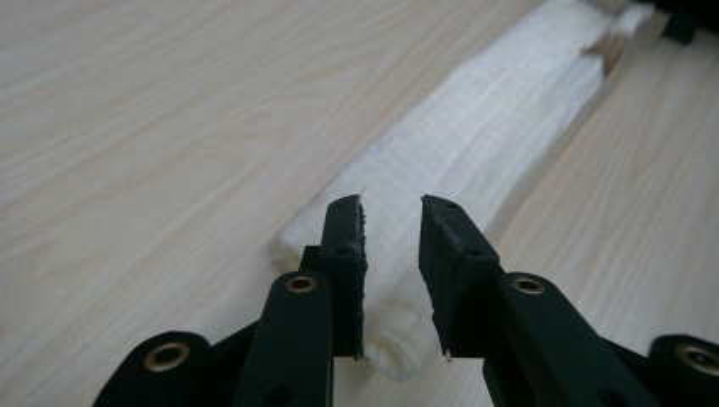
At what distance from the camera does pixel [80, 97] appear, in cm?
20.6 cm.
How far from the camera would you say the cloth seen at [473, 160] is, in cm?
20.4 cm.
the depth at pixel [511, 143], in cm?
21.4 cm.
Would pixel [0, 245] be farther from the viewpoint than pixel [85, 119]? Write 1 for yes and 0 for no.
0
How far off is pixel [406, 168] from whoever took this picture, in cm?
19.7 cm.
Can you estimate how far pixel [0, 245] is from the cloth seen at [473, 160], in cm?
22.7 cm.
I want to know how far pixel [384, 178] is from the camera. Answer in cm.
19.2 cm.
